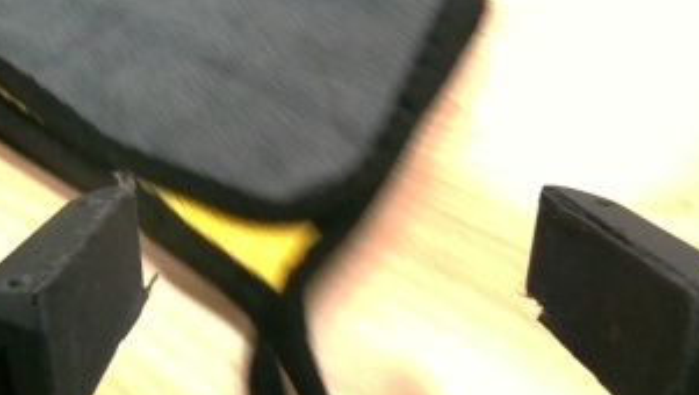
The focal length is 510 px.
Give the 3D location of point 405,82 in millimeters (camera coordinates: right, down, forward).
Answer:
(21, -44, 195)

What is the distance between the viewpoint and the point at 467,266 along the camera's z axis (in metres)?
0.165

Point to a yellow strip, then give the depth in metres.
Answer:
(251,240), 0.155 metres

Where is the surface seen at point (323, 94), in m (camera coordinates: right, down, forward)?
(-0.010, -0.038, 0.186)

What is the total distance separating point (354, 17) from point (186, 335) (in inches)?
5.52

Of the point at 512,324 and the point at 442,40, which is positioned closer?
the point at 512,324

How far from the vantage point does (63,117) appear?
6.54 inches

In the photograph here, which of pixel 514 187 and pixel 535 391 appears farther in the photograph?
pixel 514 187

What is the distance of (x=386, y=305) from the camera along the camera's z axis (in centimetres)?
15.5

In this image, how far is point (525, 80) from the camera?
213mm

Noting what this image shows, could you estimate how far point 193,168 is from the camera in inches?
6.39

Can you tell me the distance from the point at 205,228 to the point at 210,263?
12mm

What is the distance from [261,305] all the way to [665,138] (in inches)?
6.45

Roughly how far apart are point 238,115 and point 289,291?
0.067 metres

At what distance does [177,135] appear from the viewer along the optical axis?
168mm

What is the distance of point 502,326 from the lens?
6.12 inches

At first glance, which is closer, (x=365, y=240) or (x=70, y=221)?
(x=70, y=221)

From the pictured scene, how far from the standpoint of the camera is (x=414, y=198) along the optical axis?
0.577 ft
